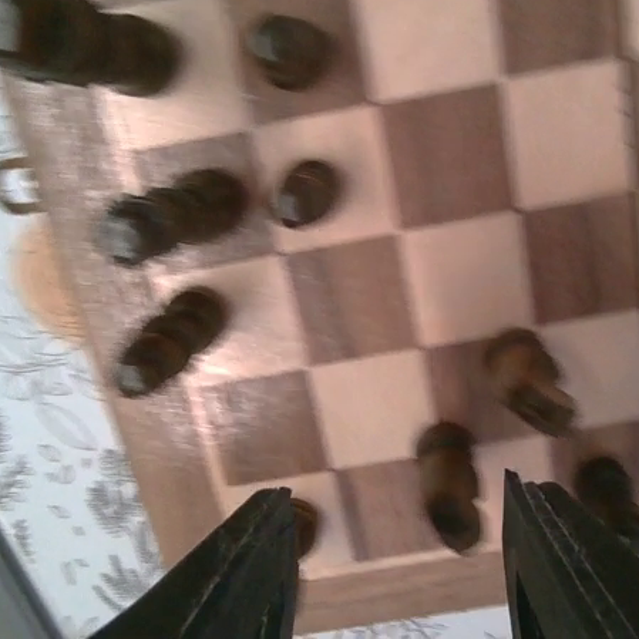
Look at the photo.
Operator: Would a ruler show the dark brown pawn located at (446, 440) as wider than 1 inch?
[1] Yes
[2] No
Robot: [2] No
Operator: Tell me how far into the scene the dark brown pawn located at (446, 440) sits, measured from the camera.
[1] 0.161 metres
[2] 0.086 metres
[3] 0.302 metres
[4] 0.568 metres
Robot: [1] 0.161 metres
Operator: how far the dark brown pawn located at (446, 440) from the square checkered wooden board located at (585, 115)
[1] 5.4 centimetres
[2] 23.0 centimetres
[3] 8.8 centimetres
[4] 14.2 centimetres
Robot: [3] 8.8 centimetres
